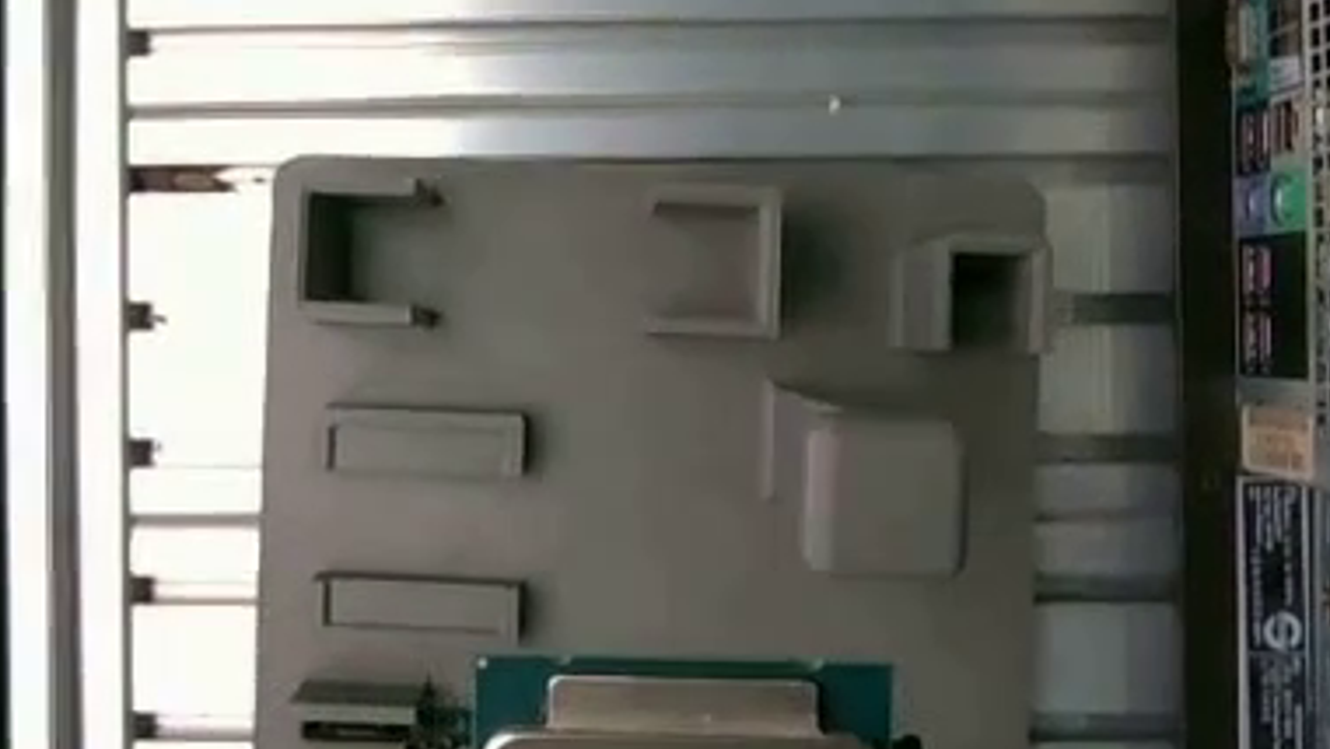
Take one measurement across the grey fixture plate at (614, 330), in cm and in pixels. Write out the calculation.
True size ~ 21.7 cm
Edge pixels: (265, 515), (1035, 521)
Size in the image = sqrt((1035 - 265)**2 + (521 - 515)**2) = 770 px
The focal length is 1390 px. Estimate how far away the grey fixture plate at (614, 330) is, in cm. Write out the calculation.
Distance = focal length * true size / size in the image = 1390 * 21.7 / 770 = 39.2 cm
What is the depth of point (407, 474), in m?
0.382
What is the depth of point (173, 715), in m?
0.404
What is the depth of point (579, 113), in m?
0.397
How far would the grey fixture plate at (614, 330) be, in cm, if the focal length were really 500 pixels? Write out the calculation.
Distance = focal length * true size / size in the image = 500 * 21.7 / 770 = 14.1 cm
